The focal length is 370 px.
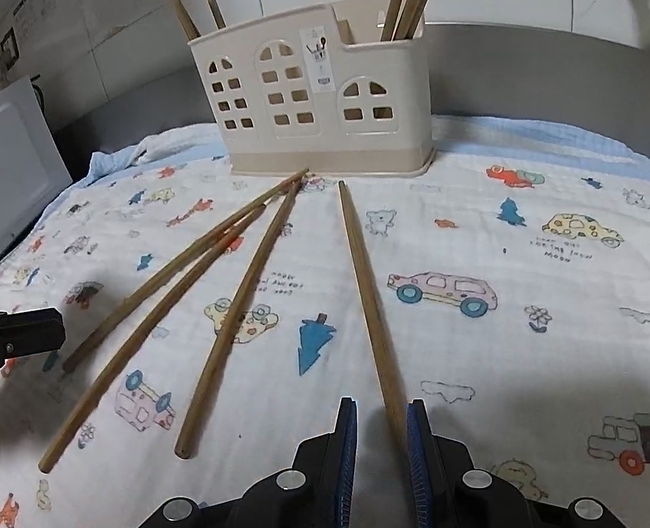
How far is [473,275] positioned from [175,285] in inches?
7.16

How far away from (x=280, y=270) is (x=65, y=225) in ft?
1.305

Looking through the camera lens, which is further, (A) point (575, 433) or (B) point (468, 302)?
(B) point (468, 302)

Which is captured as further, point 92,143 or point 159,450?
point 92,143

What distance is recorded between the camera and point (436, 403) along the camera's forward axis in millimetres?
133

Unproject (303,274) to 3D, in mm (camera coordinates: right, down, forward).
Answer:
(-12, 6, 210)

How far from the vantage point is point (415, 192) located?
0.844ft

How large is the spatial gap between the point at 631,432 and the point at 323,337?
14.4 cm

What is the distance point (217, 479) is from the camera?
0.128m

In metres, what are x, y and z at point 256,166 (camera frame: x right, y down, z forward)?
(-0.065, -0.092, 0.337)

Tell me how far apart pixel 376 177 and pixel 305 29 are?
0.129m

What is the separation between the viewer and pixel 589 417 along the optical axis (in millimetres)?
109

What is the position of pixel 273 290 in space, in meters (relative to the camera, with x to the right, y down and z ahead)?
(-0.029, 0.014, 0.206)

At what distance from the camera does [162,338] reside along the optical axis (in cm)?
20.0

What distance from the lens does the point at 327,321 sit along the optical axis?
0.178 m

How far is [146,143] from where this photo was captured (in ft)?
1.598

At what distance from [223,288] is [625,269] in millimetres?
239

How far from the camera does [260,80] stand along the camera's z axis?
27.1 centimetres

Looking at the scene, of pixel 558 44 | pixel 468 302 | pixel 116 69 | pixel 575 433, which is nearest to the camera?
pixel 575 433

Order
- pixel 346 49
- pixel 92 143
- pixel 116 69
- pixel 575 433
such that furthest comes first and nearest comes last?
pixel 92 143, pixel 116 69, pixel 346 49, pixel 575 433

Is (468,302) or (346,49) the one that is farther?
(346,49)

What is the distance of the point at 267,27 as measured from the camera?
0.234 meters

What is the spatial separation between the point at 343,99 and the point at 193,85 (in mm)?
280
